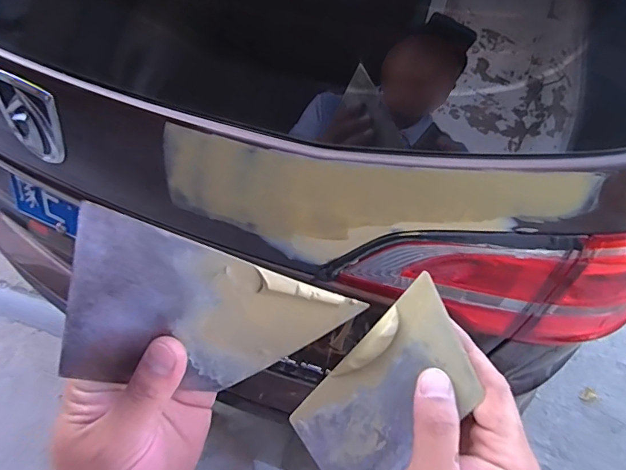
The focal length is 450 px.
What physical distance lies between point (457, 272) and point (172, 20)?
42.81 inches

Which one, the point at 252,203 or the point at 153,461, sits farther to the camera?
the point at 252,203

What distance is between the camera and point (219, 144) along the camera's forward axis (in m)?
0.480

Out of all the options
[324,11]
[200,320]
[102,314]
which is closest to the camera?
[102,314]

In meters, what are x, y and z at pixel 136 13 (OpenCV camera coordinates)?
(-0.438, -0.561, 1.163)

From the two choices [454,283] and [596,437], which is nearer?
[454,283]

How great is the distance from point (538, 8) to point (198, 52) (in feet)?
3.011

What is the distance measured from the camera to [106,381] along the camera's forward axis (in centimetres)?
26.5

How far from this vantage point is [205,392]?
12.43 inches

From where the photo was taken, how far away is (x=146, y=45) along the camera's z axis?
1.242 metres

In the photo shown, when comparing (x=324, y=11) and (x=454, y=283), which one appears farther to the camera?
(x=324, y=11)

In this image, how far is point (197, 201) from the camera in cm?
55.8

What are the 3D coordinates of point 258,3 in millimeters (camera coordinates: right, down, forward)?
(-149, -664, 1283)

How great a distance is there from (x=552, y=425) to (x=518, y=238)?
1.292 m

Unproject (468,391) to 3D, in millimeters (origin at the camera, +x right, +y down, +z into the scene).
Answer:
(88, 86, 251)

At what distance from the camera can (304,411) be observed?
12.48 inches

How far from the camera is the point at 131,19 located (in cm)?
116.2

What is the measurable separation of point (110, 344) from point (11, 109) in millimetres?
479

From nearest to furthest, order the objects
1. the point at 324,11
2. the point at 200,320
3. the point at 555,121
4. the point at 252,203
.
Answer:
the point at 200,320
the point at 252,203
the point at 555,121
the point at 324,11

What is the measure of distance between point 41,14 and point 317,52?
720mm

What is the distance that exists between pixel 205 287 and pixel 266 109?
133.5 cm

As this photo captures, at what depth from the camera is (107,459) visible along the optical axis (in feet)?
0.809

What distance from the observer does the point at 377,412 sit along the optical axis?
11.16 inches
